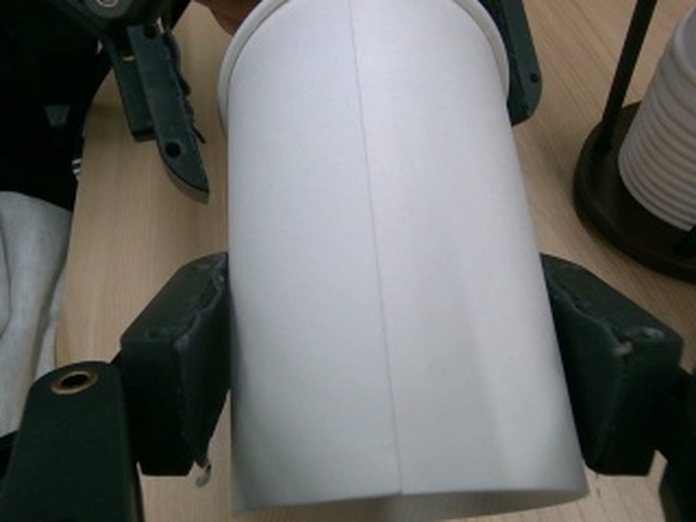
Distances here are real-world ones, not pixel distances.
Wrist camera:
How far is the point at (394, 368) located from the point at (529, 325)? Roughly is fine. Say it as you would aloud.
two centimetres
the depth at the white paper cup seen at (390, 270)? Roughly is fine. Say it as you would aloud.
seven centimetres
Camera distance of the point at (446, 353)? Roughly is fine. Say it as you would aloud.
six centimetres
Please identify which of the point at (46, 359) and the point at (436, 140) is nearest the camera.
the point at (436, 140)
